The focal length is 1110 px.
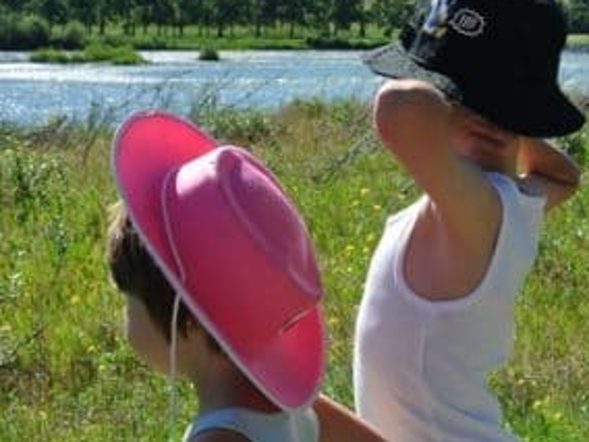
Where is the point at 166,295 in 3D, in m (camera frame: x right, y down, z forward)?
(-0.17, 0.10, 1.52)

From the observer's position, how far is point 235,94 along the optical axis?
32.4 metres

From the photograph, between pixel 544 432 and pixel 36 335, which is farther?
pixel 36 335

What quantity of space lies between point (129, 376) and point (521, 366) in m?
1.87

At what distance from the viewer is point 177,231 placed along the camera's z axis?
4.78 feet

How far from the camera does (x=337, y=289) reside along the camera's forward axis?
6397mm

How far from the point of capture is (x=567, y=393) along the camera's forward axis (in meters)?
4.91

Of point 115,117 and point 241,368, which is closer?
point 241,368

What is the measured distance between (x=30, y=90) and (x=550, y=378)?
39.7m

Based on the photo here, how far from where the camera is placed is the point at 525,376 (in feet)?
16.5

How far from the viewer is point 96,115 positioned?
14.9 m

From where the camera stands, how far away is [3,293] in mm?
6745

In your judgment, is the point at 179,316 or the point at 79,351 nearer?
the point at 179,316

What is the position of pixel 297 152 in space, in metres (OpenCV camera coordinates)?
(0.03, -0.76, 12.40)

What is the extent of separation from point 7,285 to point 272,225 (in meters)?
5.68

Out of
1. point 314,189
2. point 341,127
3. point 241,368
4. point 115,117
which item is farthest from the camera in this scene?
point 115,117

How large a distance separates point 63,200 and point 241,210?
26.9 feet

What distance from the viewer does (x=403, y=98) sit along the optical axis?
1.79m

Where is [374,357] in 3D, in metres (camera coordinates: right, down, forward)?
(0.14, 0.25, 2.01)

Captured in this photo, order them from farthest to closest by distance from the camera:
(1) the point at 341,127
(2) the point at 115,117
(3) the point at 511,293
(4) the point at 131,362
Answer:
(2) the point at 115,117
(1) the point at 341,127
(4) the point at 131,362
(3) the point at 511,293

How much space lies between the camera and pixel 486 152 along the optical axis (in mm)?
2018

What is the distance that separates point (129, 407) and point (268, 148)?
796cm

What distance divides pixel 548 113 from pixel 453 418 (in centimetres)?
56
